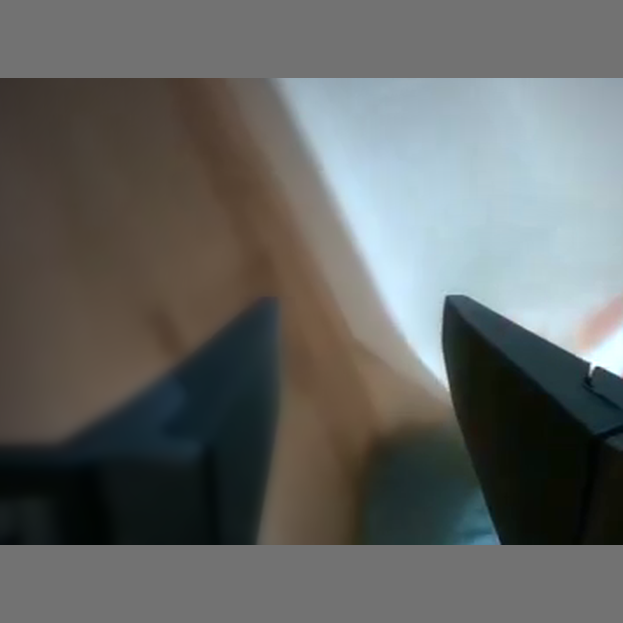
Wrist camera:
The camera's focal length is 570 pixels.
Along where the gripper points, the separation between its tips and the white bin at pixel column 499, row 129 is 6.6 inches.
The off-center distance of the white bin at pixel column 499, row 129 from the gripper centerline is 2.8 inches right.
